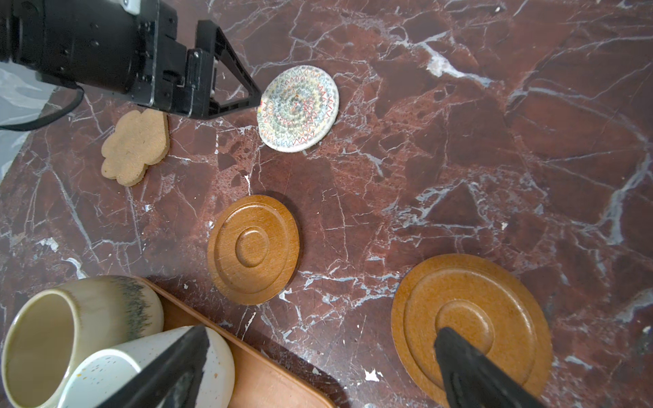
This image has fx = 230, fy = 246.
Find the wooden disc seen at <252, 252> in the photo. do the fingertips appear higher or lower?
lower
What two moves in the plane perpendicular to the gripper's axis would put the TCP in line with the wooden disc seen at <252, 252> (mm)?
68 millimeters to the left / 68 millimeters down
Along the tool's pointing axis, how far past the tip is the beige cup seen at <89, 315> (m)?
approximately 0.072 meters
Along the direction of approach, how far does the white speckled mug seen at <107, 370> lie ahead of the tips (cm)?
approximately 4.6 centimeters
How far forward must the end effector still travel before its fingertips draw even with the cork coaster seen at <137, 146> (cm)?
approximately 27.8 centimeters
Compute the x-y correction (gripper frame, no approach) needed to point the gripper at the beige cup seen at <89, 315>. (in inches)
7.3 inches to the left / 2.9 inches down
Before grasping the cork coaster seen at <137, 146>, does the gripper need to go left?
yes
